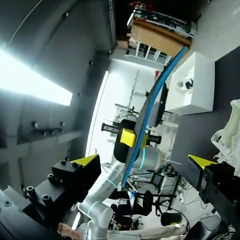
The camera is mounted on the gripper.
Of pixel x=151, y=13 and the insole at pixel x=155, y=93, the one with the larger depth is pixel x=151, y=13.
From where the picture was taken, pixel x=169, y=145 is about 279.8 centimeters away.
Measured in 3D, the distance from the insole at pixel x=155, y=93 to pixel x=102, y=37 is 496.2 centimeters.
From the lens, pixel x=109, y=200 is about 450.9 centimeters away.
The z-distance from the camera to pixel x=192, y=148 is 58.7 centimeters.
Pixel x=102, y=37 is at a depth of 392.6 centimeters.
